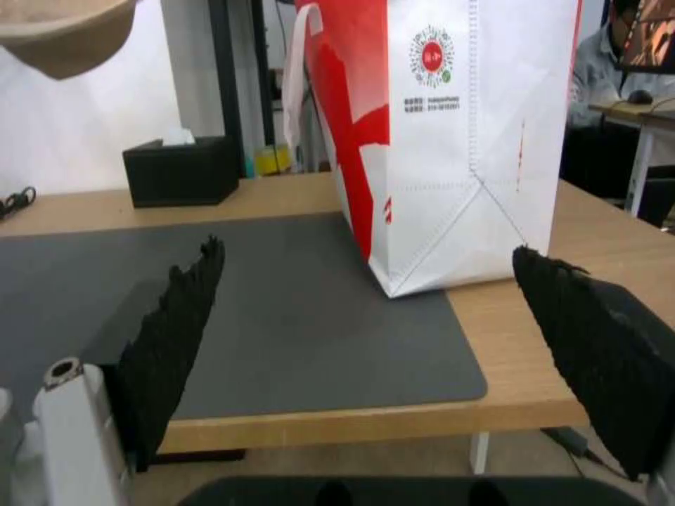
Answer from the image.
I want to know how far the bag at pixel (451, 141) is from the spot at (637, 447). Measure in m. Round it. 0.31 m
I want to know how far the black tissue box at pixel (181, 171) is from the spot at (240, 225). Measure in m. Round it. 0.19 m
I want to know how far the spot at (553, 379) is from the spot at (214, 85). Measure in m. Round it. 1.05 m
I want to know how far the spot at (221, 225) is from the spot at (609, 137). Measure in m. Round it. 2.15 m
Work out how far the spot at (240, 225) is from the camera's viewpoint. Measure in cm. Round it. 63 cm
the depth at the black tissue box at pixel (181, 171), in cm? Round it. 72 cm
